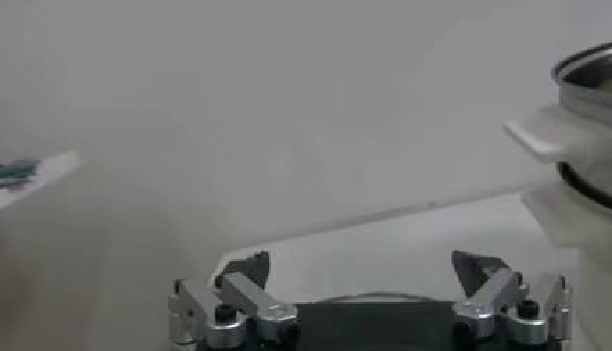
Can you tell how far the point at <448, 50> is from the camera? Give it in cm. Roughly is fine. 60 centimetres
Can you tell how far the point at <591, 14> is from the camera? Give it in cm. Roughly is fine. 57 centimetres
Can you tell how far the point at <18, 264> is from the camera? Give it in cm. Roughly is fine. 73 centimetres
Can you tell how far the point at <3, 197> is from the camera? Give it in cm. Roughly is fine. 45 centimetres
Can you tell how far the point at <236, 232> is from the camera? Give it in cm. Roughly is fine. 70 centimetres
